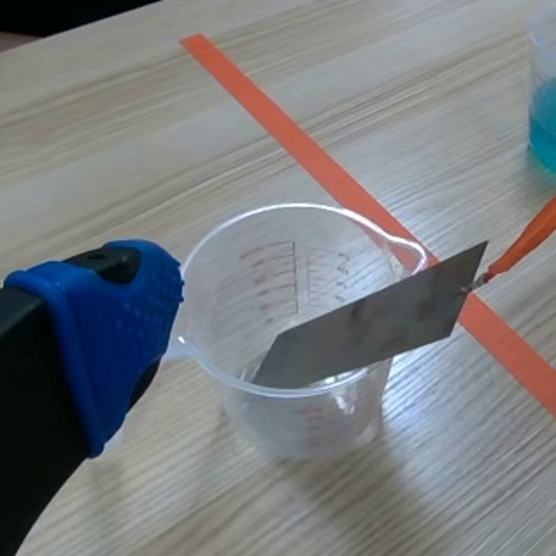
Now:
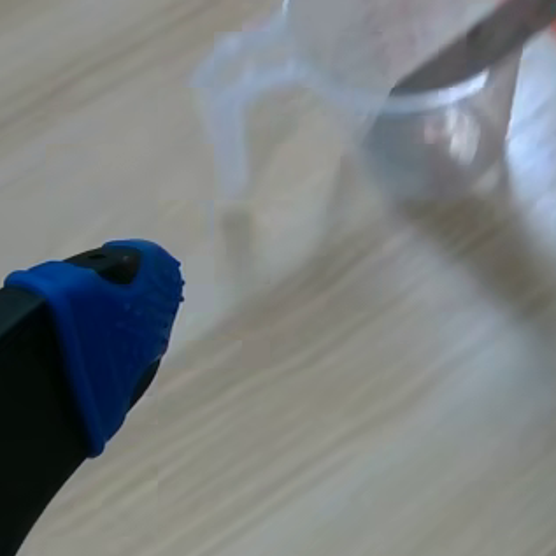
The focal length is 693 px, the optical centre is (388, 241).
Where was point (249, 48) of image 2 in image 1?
hidden
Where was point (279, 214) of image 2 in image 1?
[154, 463]
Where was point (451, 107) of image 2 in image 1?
[335, 388]
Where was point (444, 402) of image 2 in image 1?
out of view
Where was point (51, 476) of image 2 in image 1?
on the gripper
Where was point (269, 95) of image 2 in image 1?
hidden
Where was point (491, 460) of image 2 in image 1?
out of view
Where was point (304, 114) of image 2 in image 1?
[188, 355]
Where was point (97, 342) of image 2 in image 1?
on the gripper
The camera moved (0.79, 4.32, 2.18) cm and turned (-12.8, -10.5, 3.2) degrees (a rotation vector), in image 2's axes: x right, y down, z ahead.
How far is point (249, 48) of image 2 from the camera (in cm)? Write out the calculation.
In image 1: hidden, so can't triangulate
Estimated depth ≈ 36.3 cm
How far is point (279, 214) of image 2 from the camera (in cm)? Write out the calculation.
In image 1: (154, 463)
Lens distortion: small
With the camera's turn undone = (154, 463) rotated by (12.8, 10.5, -3.2) degrees = (304, 304)
Shift in y = 304 − 214 = 90 px
Pixels from centre = 304 − 241 = 63 px
Depth = (focal length × move down − pixels from centre × move ahead) ÷ shift = (693 × 4.32 − 63 × 2.18) ÷ 90 = (2993.76 − 137.34) ÷ 90 = 2856.42 ÷ 90 = 31.7 cm
